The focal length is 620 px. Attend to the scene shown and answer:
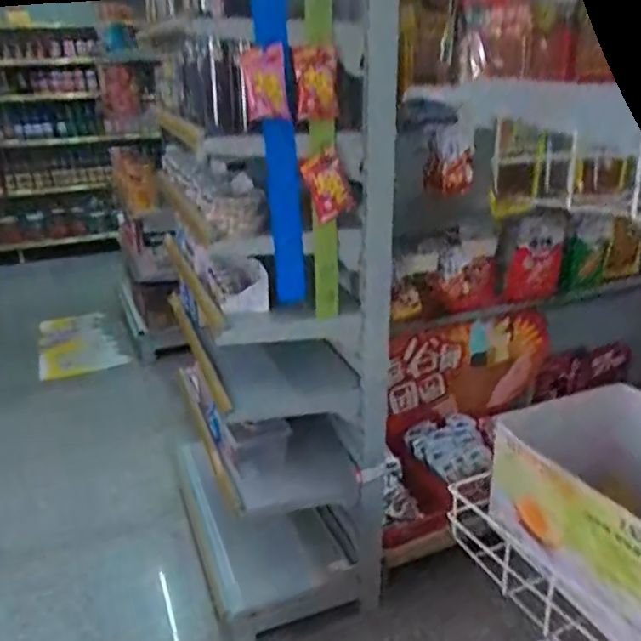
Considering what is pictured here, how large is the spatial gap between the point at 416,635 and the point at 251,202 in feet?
3.967

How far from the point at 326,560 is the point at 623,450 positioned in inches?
53.06

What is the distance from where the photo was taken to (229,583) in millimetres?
1727

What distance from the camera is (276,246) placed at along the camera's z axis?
1.257 meters

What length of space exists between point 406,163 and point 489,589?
1.090 meters

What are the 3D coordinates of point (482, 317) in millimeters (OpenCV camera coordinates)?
(504, -9, 1915)

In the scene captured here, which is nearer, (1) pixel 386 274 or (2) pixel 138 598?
(1) pixel 386 274

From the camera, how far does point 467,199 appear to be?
5.005ft

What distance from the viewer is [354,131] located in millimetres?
1197

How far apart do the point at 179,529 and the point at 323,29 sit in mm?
1682

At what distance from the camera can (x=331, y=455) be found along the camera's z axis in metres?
1.530

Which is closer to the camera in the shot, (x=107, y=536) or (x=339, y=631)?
(x=339, y=631)

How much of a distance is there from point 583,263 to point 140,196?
1668 millimetres

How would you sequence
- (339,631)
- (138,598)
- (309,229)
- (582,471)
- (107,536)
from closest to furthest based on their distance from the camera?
1. (582,471)
2. (309,229)
3. (339,631)
4. (138,598)
5. (107,536)

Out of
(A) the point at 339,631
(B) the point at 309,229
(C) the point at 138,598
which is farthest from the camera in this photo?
(C) the point at 138,598

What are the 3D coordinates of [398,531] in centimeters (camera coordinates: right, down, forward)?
(22.6, 61.4, 179.0)

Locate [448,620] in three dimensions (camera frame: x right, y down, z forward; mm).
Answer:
(336, 787, 1617)

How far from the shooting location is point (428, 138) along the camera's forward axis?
4.428 ft

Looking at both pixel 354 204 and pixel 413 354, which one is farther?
pixel 413 354

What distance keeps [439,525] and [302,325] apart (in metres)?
0.823

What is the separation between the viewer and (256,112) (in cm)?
116.9

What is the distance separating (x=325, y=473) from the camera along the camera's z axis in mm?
1553

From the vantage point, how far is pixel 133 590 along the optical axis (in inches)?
77.27
